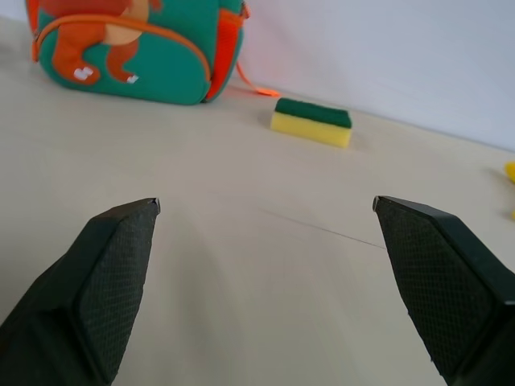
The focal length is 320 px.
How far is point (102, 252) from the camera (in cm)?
6.5
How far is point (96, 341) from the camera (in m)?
0.061
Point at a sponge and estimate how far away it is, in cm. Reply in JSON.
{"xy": [311, 121], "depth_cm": 40.8}
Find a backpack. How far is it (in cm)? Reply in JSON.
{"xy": [138, 49], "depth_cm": 37.5}
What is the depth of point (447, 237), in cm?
7.0
